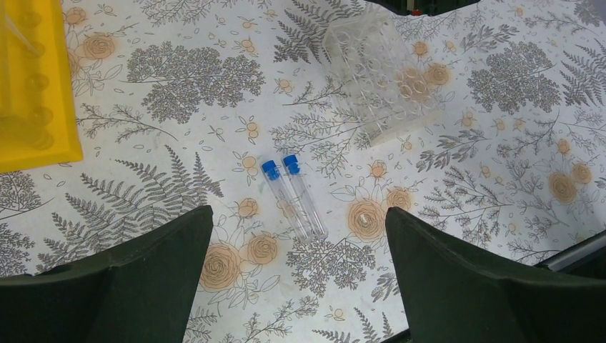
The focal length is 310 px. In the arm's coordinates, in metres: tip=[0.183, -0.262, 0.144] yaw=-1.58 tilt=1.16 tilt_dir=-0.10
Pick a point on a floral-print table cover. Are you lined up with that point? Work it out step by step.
Floral-print table cover: pixel (179, 71)
Spot straight below the gripper: (269, 236)
Error right in the picture ≈ -0.095 m
Error up in the picture ≈ 0.158 m
Picture right, in the arm's axes = (cos(yaw), sin(yaw)) = (cos(-1.58), sin(-1.58)) = (-0.009, -1.000)
Picture up, in the arm's axes = (-sin(yaw), cos(yaw)) = (1.000, -0.009)
Move = error right × picture right + error up × picture up = -0.095 × (-0.009, -1.000) + 0.158 × (1.000, -0.009) = (0.159, 0.094) m
Goal = tip + move = (0.183, -0.262) + (0.159, 0.094) = (0.342, -0.168) m
Length of the move = √(0.159² + 0.094²) = 0.185 m
Lined up (within 0.02 m)? 0.185 ≥ 0.02, so no
